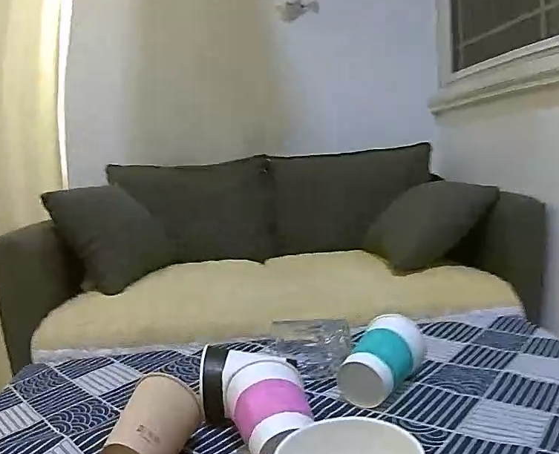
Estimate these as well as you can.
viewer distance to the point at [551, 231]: 0.97 m
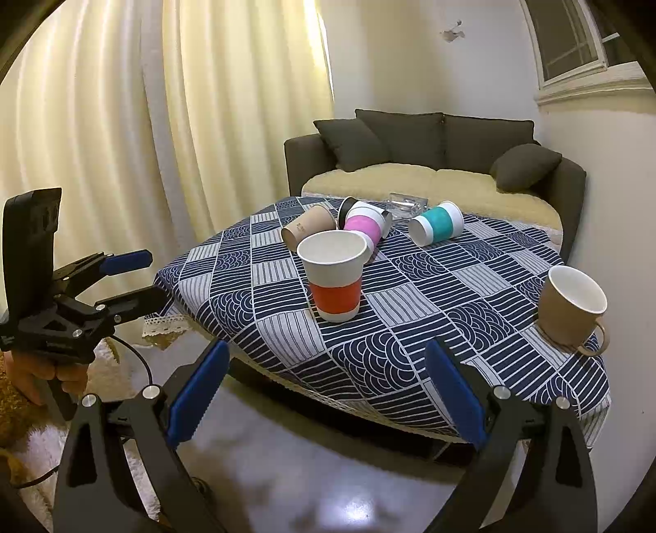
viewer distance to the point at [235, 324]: 0.33 m
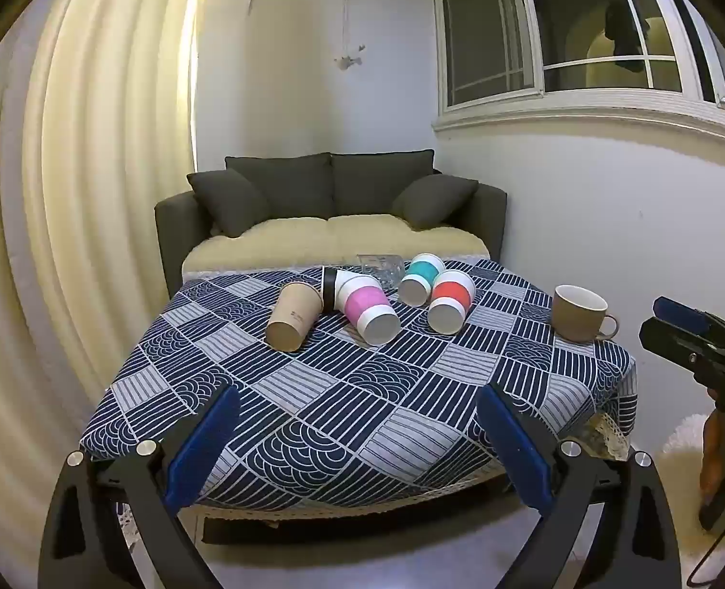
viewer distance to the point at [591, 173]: 0.62 m
